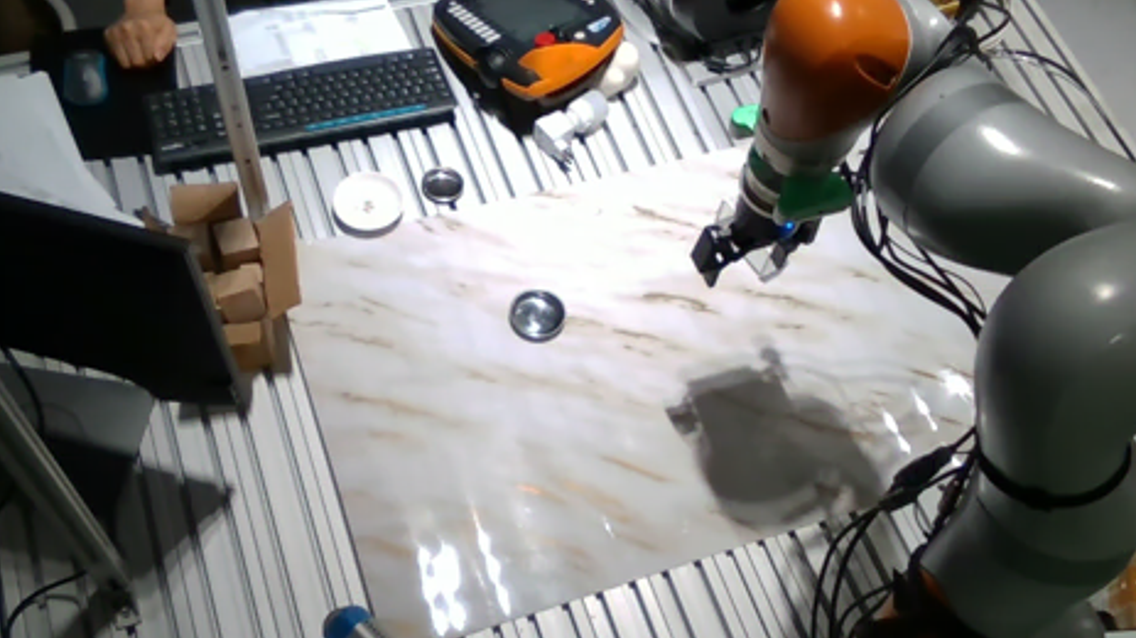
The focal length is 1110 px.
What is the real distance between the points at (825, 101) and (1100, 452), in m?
0.406
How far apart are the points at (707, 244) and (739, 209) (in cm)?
5.5
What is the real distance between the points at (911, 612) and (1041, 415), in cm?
27.8
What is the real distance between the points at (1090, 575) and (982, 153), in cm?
33.0
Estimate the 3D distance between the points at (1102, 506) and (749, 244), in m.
0.551
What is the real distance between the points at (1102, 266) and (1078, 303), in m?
0.033
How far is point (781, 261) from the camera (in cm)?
133.1
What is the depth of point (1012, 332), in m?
0.725
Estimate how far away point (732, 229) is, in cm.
123.9
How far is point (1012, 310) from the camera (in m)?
0.729
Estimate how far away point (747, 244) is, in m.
1.252
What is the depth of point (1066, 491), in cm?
78.3
